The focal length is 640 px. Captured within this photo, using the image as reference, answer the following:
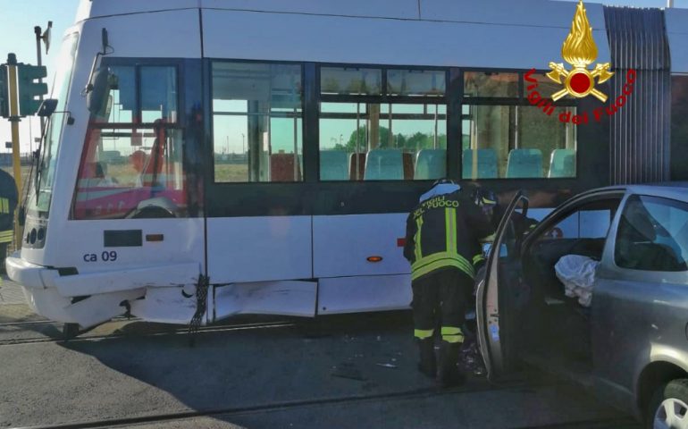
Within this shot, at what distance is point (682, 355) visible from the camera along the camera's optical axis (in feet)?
10.9

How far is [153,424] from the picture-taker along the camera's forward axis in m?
4.55

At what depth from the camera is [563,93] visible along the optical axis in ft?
23.3

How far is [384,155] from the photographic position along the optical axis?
22.0ft

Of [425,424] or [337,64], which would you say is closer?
[425,424]

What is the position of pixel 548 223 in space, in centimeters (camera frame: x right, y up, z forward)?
(153, -7, 483)

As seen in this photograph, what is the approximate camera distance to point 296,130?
21.1 ft

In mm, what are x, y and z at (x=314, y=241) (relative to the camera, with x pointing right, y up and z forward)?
(-290, -272, 6430)

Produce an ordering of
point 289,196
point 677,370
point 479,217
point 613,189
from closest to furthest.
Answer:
point 677,370
point 613,189
point 479,217
point 289,196

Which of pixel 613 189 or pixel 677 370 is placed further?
pixel 613 189

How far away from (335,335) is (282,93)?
2.57 meters

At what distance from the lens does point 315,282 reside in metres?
6.46

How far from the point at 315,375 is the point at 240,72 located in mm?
2968

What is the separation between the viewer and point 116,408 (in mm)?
4832

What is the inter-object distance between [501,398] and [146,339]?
12.1 ft

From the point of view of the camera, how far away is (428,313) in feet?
17.6

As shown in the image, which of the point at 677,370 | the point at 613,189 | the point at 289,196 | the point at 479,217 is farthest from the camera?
the point at 289,196

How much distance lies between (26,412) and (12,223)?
6950 millimetres

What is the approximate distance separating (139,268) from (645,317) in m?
4.34

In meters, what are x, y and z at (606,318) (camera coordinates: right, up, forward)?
(1.62, -0.64, 3.98)

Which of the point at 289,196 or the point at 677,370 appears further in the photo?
the point at 289,196

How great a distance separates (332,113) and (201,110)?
51.1 inches

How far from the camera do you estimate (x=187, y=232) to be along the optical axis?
6.12m
